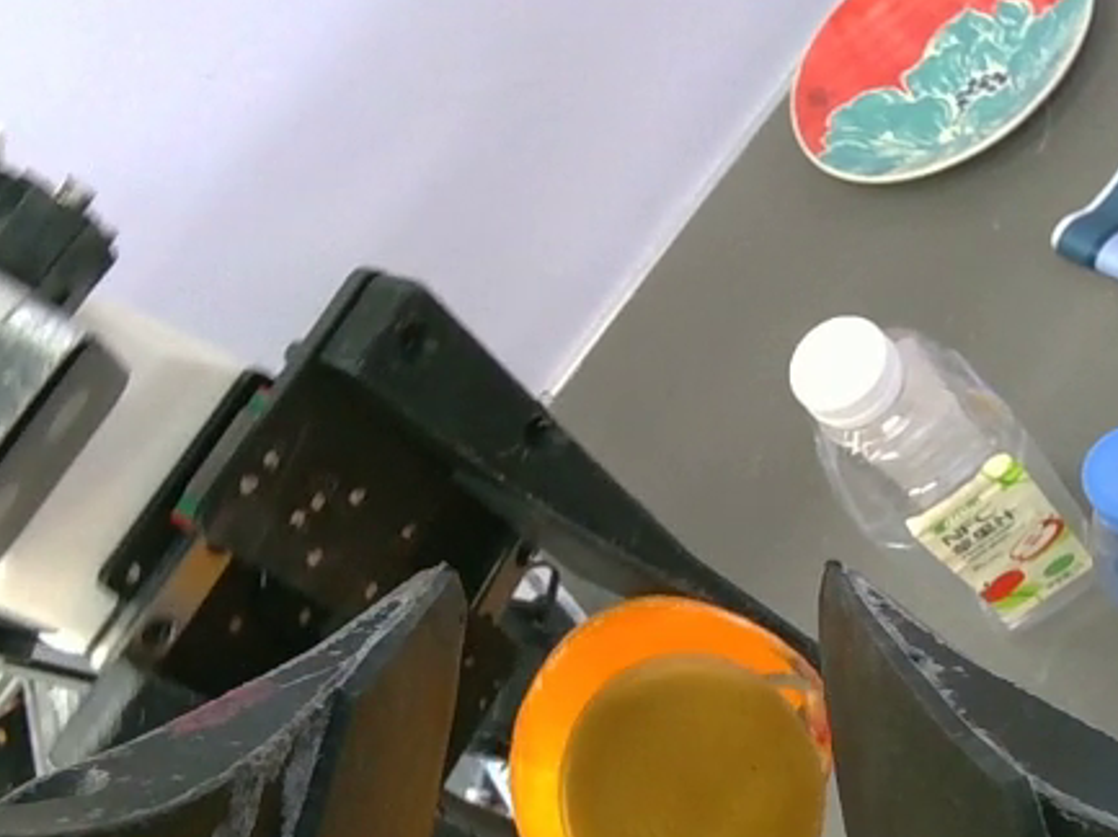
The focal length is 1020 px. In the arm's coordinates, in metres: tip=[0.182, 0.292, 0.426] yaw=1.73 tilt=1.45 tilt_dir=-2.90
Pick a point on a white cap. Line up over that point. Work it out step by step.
White cap: pixel (848, 362)
Spot straight below the gripper: (758, 655)
Offset right in the picture: about -0.035 m, after correcting for the viewing angle (in raw pixels, the point is right of the landing spot)
Offset up in the picture: about 0.164 m
Picture right, in the arm's axes = (cos(yaw), sin(yaw)) = (cos(1.73), sin(1.73)) = (-0.159, 0.987)
Picture up, in the arm's axes = (-sin(yaw), cos(yaw)) = (-0.987, -0.159)
Move = offset right * picture right + offset up * picture up = -0.035 * (-0.159, 0.987) + 0.164 * (-0.987, -0.159) = (-0.156, -0.061) m
New position = tip + move = (0.182, 0.292) + (-0.156, -0.061) = (0.026, 0.231) m
Distance to move = sqrt((-0.156)^2 + (-0.061)^2) = 0.168 m
Lined up before the move (within 0.02 m)? 0.168 >= 0.02, so no
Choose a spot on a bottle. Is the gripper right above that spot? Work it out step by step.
Bottle: pixel (933, 466)
Spot straight below the gripper: (758, 655)
Offset right in the picture: about -0.026 m, after correcting for the viewing angle (in raw pixels, the point is right of the landing spot)
Offset up in the picture: about 0.142 m
Picture right, in the arm's axes = (cos(yaw), sin(yaw)) = (cos(1.73), sin(1.73)) = (-0.159, 0.987)
Picture up, in the arm's axes = (-sin(yaw), cos(yaw)) = (-0.987, -0.159)
Move = offset right * picture right + offset up * picture up = -0.026 * (-0.159, 0.987) + 0.142 * (-0.987, -0.159) = (-0.136, -0.048) m
New position = tip + move = (0.182, 0.292) + (-0.136, -0.048) = (0.046, 0.244) m
Distance to move = sqrt((-0.136)^2 + (-0.048)^2) = 0.144 m
Lined up (within 0.02 m)? 0.144 >= 0.02, so no
